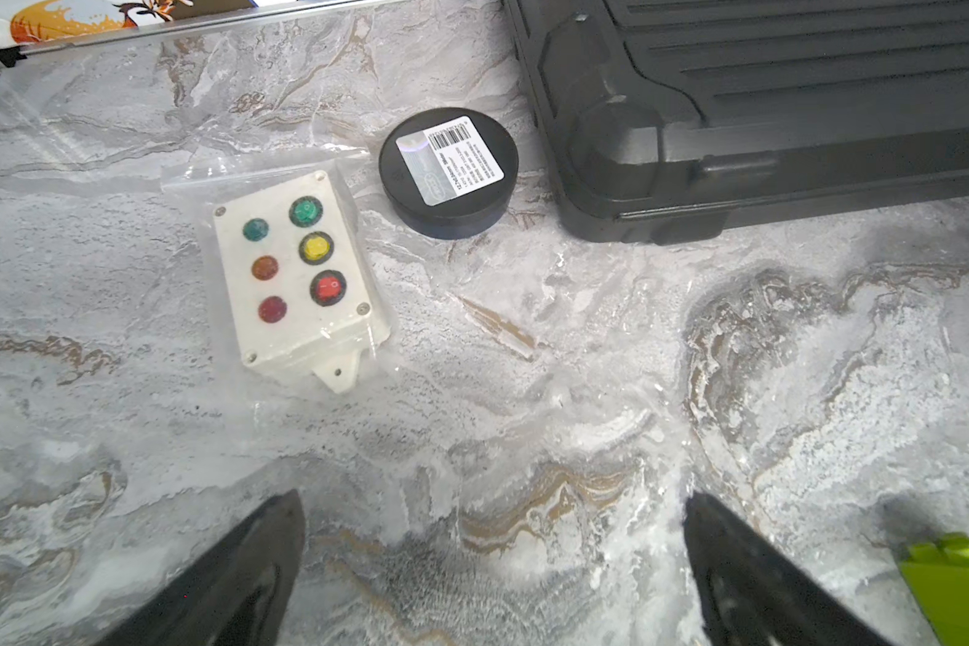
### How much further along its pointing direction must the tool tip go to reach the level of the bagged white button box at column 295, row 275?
Something like 109 mm.

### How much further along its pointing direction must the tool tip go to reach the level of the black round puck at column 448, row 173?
Something like 180 mm.

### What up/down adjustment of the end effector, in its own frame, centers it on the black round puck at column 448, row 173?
It's 34 mm up.

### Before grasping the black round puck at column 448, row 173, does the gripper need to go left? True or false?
True.

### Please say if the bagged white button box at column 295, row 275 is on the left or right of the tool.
Left.

